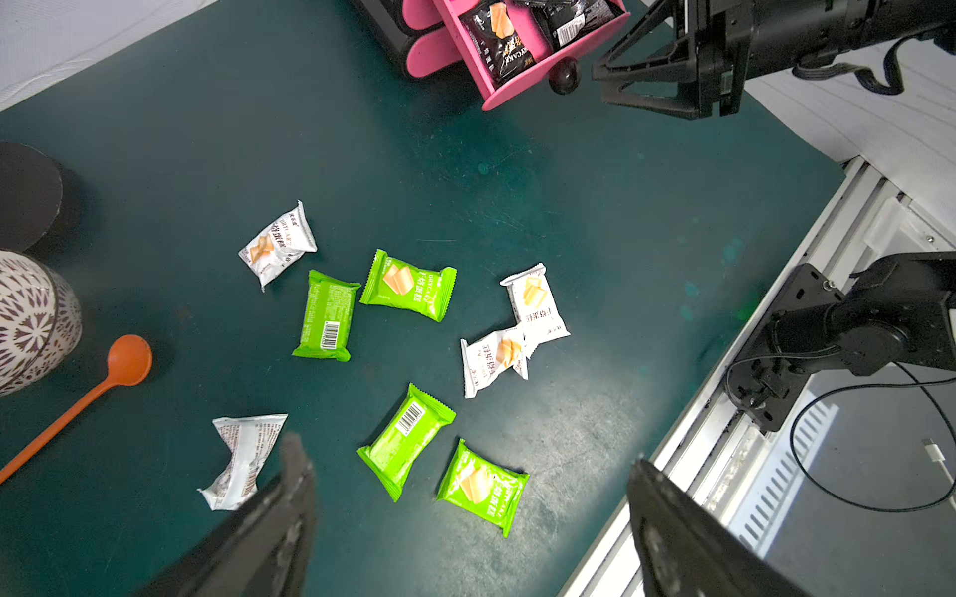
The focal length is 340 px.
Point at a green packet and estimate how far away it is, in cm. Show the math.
Pixel: (403, 287)
Edges: (368, 275), (450, 296)
Apparent size = sqrt((450 - 368)**2 + (296 - 275)**2) = 85 px
Physical size ~ 8.7 cm
Depth = focal length * physical size / apparent size = 340 * 8.7 / 85 = 34.8 cm
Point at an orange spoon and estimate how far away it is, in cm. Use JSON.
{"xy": [131, 355], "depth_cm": 29.7}
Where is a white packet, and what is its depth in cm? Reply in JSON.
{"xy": [250, 434], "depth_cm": 28.4}
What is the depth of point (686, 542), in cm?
7.3
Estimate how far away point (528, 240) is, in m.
0.385
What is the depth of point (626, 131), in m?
0.439
